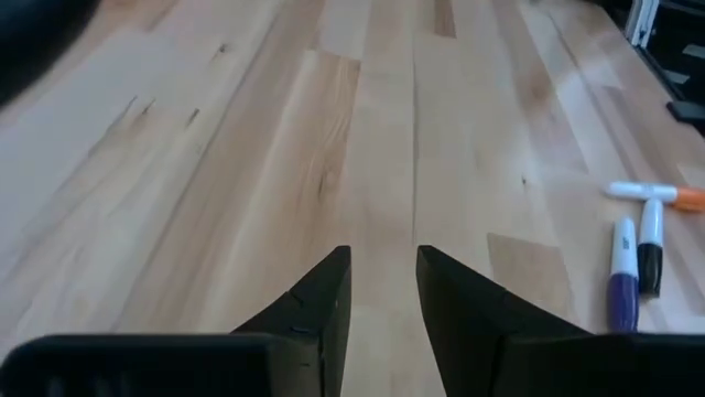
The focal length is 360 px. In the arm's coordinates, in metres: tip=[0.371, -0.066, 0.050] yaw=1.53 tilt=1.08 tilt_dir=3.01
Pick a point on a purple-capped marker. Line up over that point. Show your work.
Purple-capped marker: at (622, 287)
Where the gripper would land: (357, 336)
Offset right in the picture ≈ 0.141 m
Offset up in the picture ≈ 0.032 m
Picture right, in the arm's axes = (cos(yaw), sin(yaw)) = (cos(1.53), sin(1.53)) = (0.041, 0.999)
Picture up, in the arm's axes = (-sin(yaw), cos(yaw)) = (-0.999, 0.041)
Move = offset right * picture right + offset up * picture up = 0.141 * (0.041, 0.999) + 0.032 * (-0.999, 0.041) = (-0.026, 0.142) m
Target = tip + move = (0.371, -0.066) + (-0.026, 0.142) = (0.345, 0.076) m
Length of the move = sqrt((-0.026)^2 + 0.142^2) = 0.144 m
Already lined up (within 0.02 m)? 0.144 >= 0.02, so no
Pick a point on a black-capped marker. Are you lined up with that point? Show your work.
Black-capped marker: at (650, 249)
Where the gripper would land: (357, 336)
Offset right in the picture ≈ 0.173 m
Offset up in the picture ≈ 0.058 m
Picture right, in the arm's axes = (cos(yaw), sin(yaw)) = (cos(1.53), sin(1.53)) = (0.041, 0.999)
Picture up, in the arm's axes = (-sin(yaw), cos(yaw)) = (-0.999, 0.041)
Move = offset right * picture right + offset up * picture up = 0.173 * (0.041, 0.999) + 0.058 * (-0.999, 0.041) = (-0.051, 0.175) m
Target = tip + move = (0.371, -0.066) + (-0.051, 0.175) = (0.320, 0.109) m
Length of the move = sqrt((-0.051)^2 + 0.175^2) = 0.182 m
Lined up (within 0.02 m)? 0.182 >= 0.02, so no
